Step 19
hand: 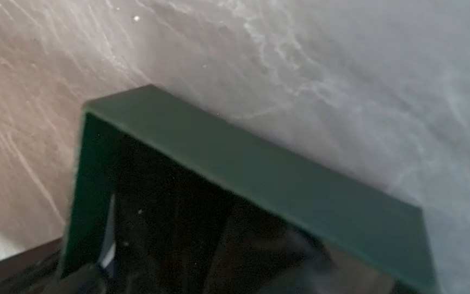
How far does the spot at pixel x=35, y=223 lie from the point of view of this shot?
15.4 cm.

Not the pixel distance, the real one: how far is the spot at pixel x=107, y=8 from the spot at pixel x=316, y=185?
8.6 cm.

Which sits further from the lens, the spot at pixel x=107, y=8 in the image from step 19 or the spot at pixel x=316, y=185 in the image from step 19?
The spot at pixel x=107, y=8 in the image from step 19.

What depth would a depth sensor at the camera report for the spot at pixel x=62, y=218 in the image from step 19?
14.8 cm.

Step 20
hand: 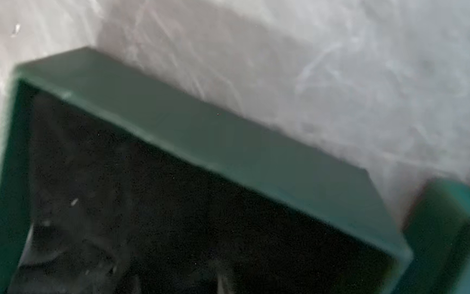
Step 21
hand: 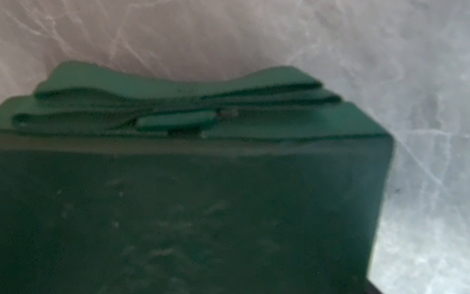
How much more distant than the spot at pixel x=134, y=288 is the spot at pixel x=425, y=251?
5.7 cm.

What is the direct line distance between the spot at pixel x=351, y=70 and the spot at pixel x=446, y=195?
5.1 cm.

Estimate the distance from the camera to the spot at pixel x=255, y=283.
8.5 cm.

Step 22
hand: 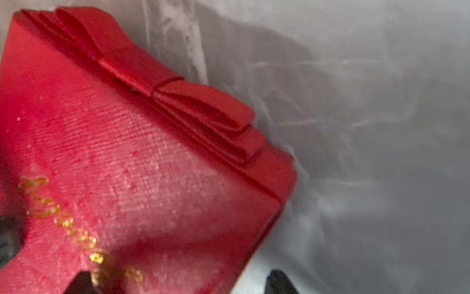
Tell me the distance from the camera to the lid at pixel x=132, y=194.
8.8 cm.

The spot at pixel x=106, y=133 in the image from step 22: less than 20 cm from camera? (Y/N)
Y.

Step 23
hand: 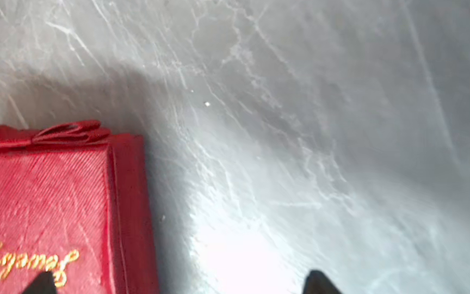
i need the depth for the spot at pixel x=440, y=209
14.7 cm.

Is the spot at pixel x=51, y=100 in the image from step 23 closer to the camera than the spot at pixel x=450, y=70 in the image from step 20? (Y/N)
N.

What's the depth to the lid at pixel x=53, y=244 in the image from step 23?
13.8 cm.

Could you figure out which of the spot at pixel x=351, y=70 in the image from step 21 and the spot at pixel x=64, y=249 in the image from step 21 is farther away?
The spot at pixel x=351, y=70 in the image from step 21.

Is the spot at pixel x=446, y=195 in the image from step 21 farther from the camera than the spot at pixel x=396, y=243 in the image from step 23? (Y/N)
N.

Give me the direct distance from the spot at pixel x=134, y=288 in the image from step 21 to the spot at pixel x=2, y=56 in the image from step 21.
6.7 cm.

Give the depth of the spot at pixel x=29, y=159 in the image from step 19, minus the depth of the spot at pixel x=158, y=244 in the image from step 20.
5.3 cm.

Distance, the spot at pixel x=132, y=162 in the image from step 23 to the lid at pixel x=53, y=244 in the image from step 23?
4.1 cm.

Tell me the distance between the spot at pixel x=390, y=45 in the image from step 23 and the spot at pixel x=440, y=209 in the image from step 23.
5.7 cm.

